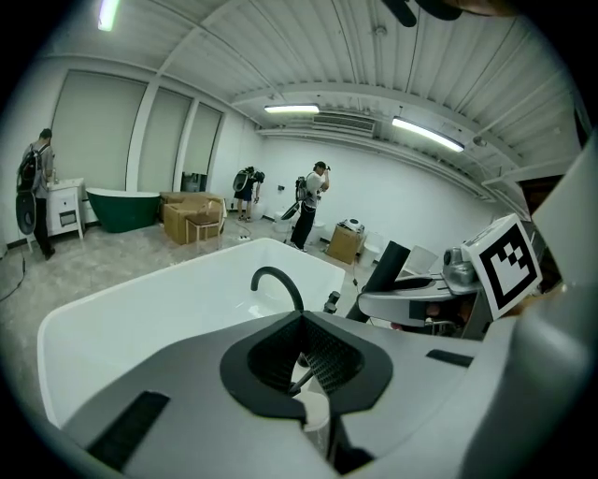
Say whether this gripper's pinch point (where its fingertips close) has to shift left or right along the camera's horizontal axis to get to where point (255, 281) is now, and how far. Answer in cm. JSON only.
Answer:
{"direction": "left", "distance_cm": 15.0}

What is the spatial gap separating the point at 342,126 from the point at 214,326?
3597mm

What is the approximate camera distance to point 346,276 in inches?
91.47

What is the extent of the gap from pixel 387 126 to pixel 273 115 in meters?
2.703

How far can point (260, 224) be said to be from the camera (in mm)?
3572

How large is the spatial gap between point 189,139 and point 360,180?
3991 mm

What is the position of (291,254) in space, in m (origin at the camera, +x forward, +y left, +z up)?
(1.166, 0.061, -0.116)

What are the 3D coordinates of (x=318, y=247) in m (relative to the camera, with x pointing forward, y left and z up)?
(3.262, -0.437, -0.151)

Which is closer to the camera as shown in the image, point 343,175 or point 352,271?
point 352,271

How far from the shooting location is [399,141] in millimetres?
2438

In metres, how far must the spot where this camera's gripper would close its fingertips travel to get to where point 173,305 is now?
0.827

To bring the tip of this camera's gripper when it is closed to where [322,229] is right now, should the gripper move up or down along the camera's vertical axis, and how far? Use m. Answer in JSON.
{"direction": "up", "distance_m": 0.333}

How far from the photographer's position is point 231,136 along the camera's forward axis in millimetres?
2923

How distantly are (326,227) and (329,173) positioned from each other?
1384mm

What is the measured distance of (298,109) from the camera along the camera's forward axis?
6.774 ft

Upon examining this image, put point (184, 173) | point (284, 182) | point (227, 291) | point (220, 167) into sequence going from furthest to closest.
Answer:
1. point (284, 182)
2. point (220, 167)
3. point (184, 173)
4. point (227, 291)

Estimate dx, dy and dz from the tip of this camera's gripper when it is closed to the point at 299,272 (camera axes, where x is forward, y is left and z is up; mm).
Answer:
(1014, 7, -203)

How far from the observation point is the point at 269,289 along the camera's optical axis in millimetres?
1148

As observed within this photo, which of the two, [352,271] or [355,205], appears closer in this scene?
[352,271]

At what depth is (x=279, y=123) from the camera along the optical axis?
326.9 centimetres

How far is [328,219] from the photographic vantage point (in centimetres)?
356.4

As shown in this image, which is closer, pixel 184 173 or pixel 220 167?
pixel 184 173

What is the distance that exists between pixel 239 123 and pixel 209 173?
1.547 meters

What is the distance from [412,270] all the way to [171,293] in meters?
3.017

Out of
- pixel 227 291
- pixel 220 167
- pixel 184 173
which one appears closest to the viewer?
pixel 227 291

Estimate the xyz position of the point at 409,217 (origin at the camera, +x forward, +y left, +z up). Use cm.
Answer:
(277.9, -256.0, 54.6)

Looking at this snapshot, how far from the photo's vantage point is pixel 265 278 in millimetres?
1168
